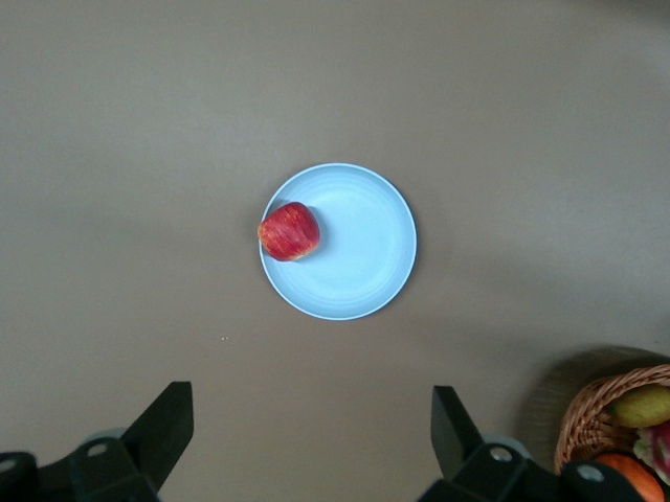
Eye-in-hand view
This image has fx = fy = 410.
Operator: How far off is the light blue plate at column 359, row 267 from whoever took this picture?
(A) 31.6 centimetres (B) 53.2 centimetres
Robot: (B)
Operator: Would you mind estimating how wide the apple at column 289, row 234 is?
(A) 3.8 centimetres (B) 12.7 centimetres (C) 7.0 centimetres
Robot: (C)
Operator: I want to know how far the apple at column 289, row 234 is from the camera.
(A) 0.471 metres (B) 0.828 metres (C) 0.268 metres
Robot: (A)
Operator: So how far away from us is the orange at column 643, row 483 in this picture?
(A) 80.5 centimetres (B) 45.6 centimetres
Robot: (B)
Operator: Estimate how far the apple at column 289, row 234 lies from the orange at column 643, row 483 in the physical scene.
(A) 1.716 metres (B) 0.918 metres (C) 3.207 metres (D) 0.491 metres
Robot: (D)
